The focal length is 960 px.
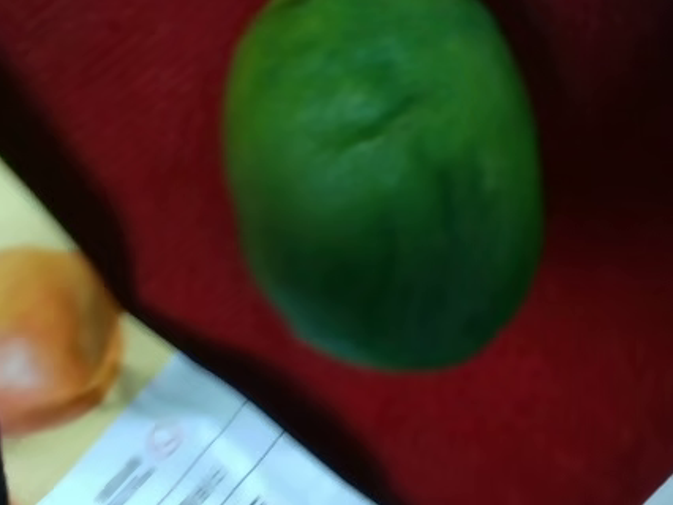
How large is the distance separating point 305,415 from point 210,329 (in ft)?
0.106

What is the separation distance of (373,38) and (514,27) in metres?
0.068

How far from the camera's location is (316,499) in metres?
0.223

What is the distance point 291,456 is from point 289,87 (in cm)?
9.3

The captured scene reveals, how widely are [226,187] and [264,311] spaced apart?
0.031m

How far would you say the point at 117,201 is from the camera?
0.215 meters

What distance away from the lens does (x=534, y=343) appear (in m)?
0.239

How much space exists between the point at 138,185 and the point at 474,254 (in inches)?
3.33

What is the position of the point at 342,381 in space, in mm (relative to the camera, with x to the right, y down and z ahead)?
(1, 31, 234)

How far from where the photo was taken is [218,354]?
22.7 centimetres

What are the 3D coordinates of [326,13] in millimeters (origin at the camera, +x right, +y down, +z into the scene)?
(-2, -41, 162)

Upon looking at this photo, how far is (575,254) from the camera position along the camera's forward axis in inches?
9.21

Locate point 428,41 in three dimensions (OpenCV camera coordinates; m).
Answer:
(0.016, -0.036, 0.161)

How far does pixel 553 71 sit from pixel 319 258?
0.087 m

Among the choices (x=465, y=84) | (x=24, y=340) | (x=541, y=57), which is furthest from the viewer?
(x=541, y=57)

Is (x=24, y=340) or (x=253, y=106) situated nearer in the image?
(x=253, y=106)

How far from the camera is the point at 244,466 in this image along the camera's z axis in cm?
21.5

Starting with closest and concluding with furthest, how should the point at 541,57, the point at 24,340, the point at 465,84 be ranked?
the point at 465,84
the point at 24,340
the point at 541,57

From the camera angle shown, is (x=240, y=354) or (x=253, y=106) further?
(x=240, y=354)

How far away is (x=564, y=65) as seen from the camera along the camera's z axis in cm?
22.0

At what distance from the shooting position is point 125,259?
21.8 cm

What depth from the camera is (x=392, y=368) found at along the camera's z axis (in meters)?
0.180

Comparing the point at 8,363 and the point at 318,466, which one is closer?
the point at 8,363
